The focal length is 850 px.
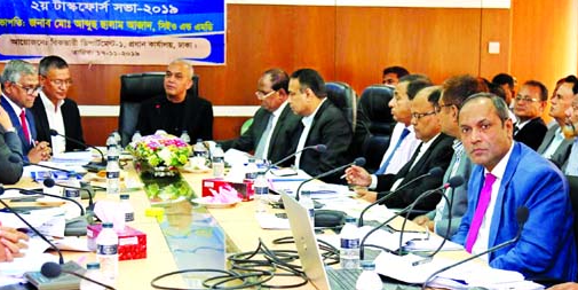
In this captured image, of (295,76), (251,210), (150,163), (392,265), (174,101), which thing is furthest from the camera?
(174,101)

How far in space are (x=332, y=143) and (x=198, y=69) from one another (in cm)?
252

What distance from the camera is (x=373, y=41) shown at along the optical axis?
25.4 feet

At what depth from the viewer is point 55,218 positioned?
116 inches

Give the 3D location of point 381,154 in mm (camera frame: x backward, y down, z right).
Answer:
(-5641, 61, 616)

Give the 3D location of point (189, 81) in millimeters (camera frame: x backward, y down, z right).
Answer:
(-6495, -479, -758)

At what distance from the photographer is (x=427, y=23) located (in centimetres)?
778

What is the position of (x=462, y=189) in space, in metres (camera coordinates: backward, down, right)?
(-3.66, 0.19, 0.75)

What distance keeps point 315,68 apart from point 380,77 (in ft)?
2.05

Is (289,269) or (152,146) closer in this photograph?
(289,269)

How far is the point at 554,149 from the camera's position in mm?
5237

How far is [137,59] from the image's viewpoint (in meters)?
7.36

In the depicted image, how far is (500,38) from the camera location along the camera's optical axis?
25.8 ft

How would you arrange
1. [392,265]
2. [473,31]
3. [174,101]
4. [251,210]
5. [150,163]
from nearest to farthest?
[392,265], [251,210], [150,163], [174,101], [473,31]

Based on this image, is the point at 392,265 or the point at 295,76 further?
the point at 295,76

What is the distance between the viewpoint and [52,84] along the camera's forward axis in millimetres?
6038

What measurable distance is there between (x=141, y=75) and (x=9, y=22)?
1.33 metres

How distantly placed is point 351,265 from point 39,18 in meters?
5.40

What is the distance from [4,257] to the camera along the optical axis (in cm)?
246

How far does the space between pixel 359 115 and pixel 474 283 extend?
147 inches

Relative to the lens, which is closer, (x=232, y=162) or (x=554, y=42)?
(x=232, y=162)

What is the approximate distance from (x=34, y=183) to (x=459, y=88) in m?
2.10

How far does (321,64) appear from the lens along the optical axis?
7702 millimetres
